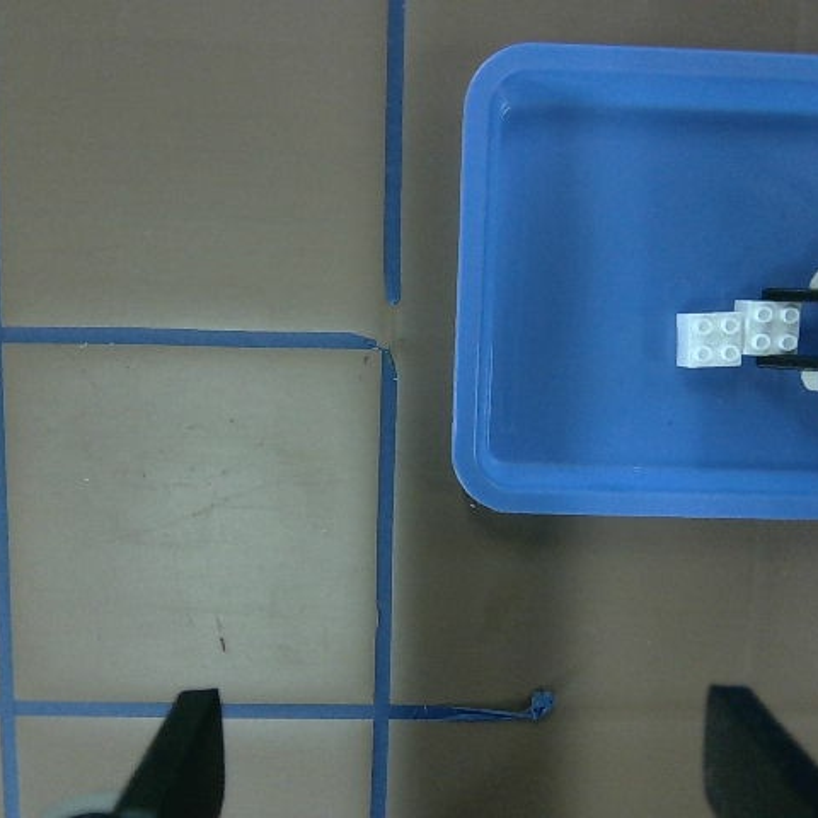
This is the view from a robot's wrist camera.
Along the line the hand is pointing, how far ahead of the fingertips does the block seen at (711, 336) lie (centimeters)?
31.5
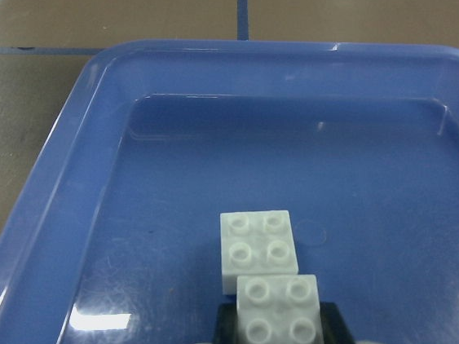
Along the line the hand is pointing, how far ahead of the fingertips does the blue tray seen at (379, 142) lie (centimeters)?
8.7
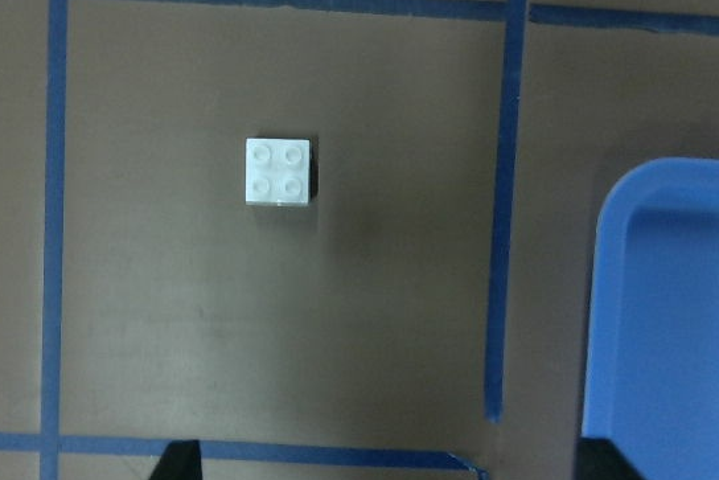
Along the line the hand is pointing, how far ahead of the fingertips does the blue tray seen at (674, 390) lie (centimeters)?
17.1
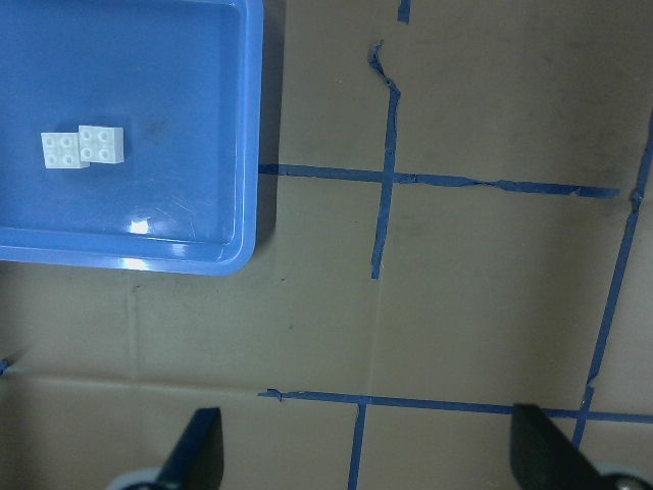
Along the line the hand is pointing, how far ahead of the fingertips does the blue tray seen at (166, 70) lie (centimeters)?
28.7
